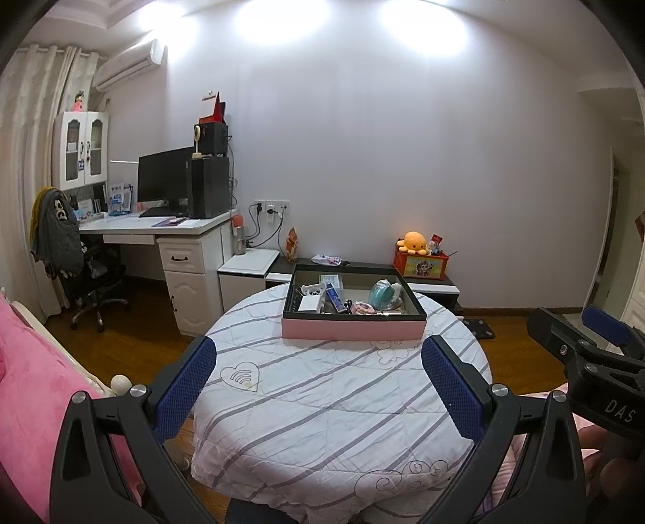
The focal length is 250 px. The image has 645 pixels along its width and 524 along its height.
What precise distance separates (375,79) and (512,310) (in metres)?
2.219

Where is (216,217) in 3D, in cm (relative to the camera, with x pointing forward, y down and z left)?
(136.7, -28.4, 59.0)

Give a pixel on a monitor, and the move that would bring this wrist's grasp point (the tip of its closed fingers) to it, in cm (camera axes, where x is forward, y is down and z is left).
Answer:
(165,187), offset (133.5, -58.8, 107.1)

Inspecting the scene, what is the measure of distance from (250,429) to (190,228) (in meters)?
1.126

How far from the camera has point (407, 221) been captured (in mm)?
1589

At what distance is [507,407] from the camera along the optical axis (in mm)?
51

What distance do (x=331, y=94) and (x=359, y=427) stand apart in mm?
1688

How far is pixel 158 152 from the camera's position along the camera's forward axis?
5.016ft

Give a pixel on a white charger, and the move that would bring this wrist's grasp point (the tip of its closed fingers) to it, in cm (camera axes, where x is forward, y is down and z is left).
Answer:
(308, 303), offset (36.7, 4.2, 1.5)

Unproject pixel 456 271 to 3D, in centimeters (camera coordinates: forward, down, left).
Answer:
(168.0, 4.8, -106.9)

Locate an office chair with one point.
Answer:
(83, 277)

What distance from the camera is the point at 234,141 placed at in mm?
1477

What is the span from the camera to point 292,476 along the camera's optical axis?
213mm

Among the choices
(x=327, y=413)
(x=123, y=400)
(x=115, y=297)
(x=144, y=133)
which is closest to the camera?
(x=123, y=400)

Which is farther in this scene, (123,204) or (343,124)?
(123,204)

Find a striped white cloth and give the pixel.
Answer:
[322, 407]

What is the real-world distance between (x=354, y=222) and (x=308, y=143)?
0.605m

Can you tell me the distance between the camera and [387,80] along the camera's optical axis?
125.6 centimetres

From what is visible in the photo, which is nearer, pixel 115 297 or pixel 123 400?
pixel 123 400

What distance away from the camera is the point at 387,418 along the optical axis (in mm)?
288

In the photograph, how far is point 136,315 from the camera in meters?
1.534
